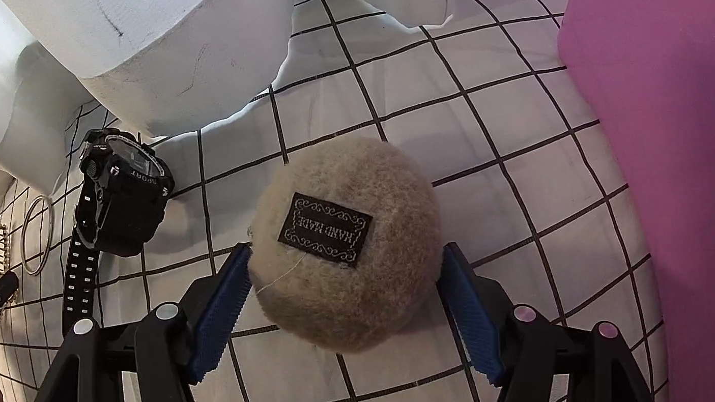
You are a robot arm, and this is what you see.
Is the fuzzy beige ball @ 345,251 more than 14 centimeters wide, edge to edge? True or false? false
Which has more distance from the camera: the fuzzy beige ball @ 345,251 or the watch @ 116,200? watch
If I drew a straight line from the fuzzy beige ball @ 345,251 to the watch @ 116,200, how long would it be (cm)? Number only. 10.3
